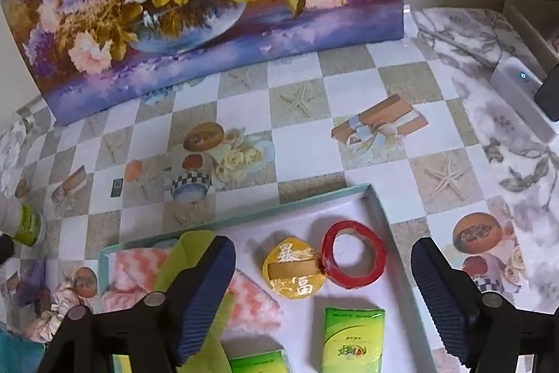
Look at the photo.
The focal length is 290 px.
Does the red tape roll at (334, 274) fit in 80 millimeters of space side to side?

yes

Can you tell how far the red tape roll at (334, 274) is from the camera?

About 21.6 centimeters.

